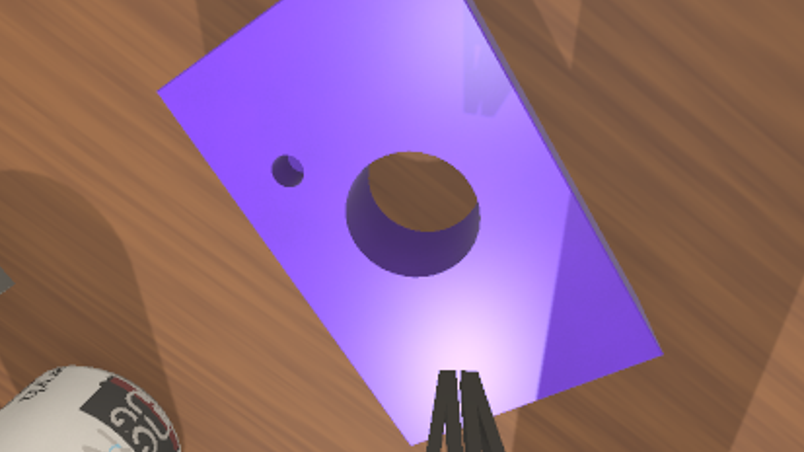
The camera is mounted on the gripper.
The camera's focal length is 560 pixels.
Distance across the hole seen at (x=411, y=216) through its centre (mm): 37
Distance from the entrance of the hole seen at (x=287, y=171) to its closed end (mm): 13
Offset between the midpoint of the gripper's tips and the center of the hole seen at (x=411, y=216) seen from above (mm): 19
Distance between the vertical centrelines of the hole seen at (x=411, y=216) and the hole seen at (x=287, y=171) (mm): 36
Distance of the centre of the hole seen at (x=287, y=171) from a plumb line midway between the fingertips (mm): 54
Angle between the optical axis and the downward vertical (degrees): 25
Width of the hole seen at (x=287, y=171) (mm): 9
